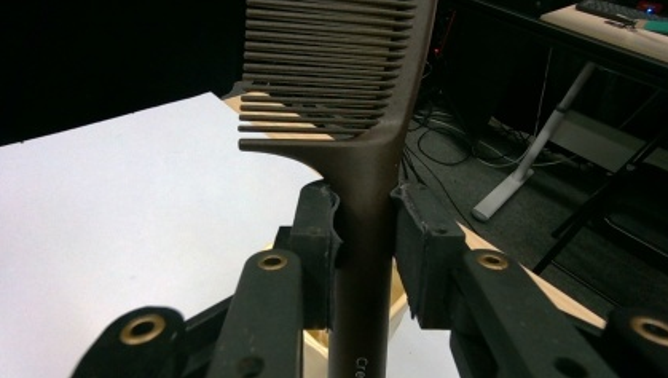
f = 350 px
Point to the comb. -> x=356, y=117
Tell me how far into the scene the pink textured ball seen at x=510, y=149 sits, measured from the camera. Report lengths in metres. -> Not found.
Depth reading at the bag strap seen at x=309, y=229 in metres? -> Bag strap not found.
